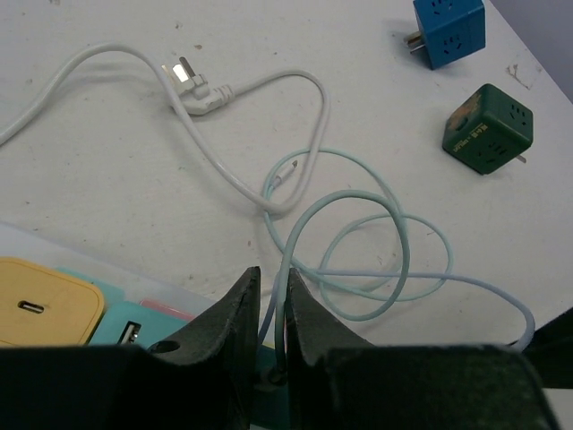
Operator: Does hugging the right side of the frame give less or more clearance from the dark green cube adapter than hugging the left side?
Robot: less
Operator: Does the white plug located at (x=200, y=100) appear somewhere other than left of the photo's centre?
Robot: no
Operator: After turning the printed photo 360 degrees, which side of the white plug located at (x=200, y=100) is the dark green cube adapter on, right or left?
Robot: right
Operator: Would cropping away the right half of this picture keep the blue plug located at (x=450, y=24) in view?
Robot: no
